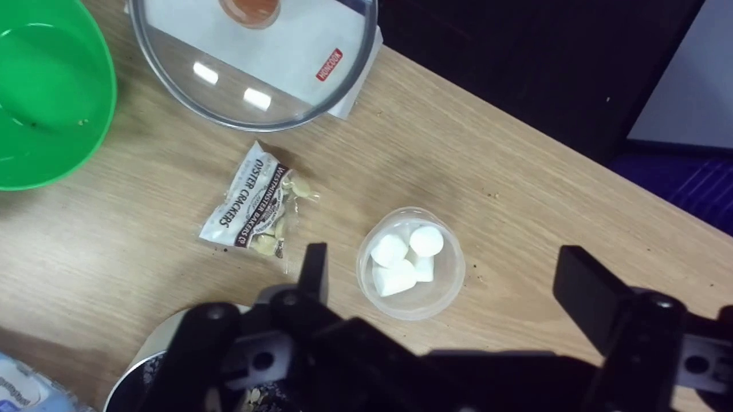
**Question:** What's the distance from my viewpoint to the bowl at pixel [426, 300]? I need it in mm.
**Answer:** 377 mm

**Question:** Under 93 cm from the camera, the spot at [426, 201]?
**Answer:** yes

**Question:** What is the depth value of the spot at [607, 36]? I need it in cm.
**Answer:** 110.5 cm

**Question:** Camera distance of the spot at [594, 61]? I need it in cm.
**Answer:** 111.7 cm

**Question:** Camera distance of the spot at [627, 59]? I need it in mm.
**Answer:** 1126 mm

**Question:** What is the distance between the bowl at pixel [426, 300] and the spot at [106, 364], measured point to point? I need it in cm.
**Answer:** 31.7 cm

